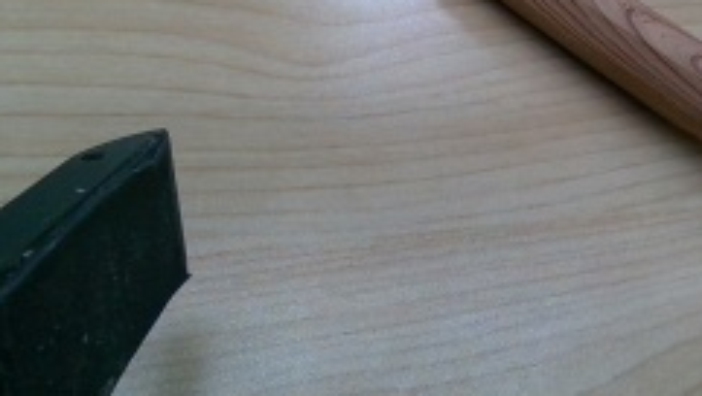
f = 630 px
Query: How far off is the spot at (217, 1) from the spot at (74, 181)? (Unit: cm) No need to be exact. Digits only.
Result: 10
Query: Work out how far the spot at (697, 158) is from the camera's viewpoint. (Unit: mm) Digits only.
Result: 147
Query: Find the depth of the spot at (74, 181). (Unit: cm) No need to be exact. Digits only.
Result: 7
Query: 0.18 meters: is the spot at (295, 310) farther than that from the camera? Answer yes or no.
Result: No.
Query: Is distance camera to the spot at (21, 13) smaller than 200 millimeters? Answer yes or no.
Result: Yes.
